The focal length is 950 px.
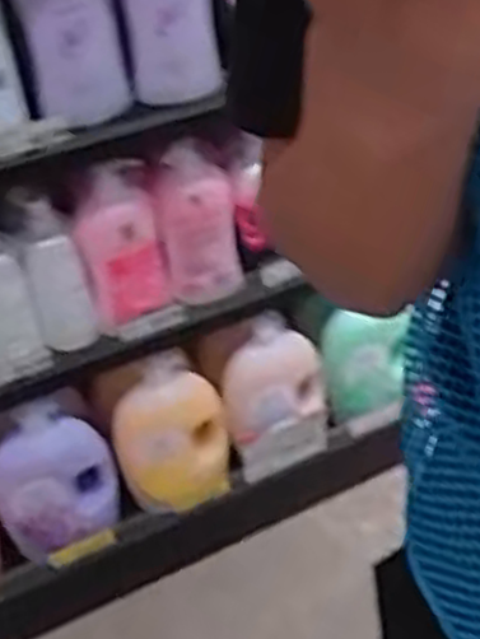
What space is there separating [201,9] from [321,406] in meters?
0.705

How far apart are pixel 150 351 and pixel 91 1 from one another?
0.531 meters

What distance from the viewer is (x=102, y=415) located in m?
1.410

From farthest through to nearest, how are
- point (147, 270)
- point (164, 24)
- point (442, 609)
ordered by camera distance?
point (147, 270), point (164, 24), point (442, 609)

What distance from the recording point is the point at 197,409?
150.0 cm

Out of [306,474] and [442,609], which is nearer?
[442,609]

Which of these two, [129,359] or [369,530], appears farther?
[369,530]

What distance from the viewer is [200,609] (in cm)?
161.3

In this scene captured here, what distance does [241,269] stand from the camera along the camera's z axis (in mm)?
1389

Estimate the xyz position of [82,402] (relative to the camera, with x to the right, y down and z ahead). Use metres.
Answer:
(-0.218, 0.114, 1.377)

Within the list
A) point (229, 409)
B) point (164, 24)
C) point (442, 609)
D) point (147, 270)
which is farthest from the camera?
point (229, 409)

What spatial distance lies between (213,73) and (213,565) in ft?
2.814

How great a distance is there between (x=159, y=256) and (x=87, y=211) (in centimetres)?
12.9

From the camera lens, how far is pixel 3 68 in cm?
106.6

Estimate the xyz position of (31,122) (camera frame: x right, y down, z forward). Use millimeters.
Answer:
(-240, -229, 1111)

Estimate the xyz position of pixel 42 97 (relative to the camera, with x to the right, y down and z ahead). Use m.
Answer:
(-0.226, -0.257, 1.104)

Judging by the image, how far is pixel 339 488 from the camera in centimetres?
165.1

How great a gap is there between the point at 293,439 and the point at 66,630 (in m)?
0.467

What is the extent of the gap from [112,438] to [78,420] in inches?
3.11

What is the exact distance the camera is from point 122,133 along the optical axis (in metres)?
1.174

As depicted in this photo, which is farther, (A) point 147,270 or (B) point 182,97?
(A) point 147,270

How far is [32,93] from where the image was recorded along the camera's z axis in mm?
1096

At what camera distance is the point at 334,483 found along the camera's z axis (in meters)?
1.646
